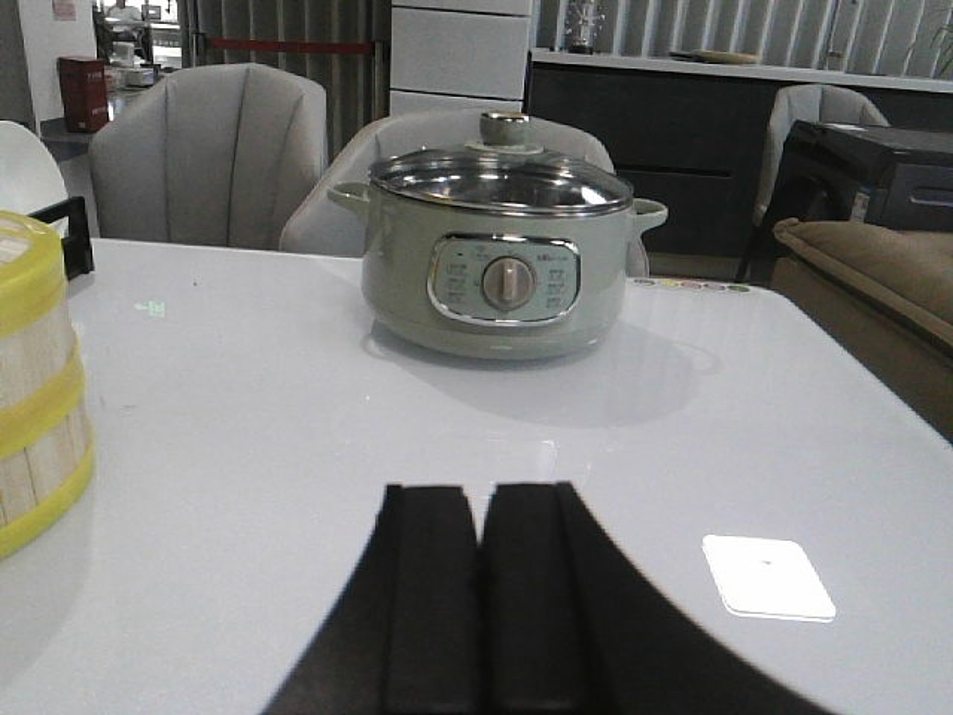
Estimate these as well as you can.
Q: Does the pot fit in 0.3 meters of space side to side?
A: Yes
Q: Say which is nearer to the lens: the baskets or the pot.
A: The baskets
